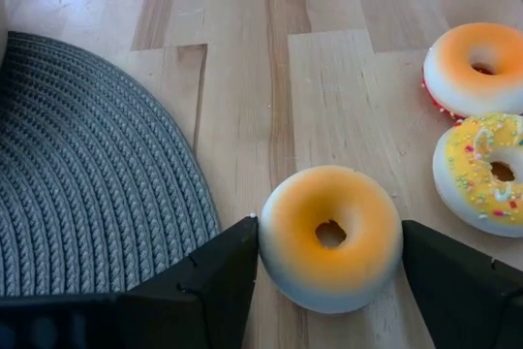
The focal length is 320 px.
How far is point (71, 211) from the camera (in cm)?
12.5
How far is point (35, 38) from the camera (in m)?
0.177
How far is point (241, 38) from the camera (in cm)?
17.1
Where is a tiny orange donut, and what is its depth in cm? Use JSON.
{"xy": [331, 277], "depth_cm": 9.3}
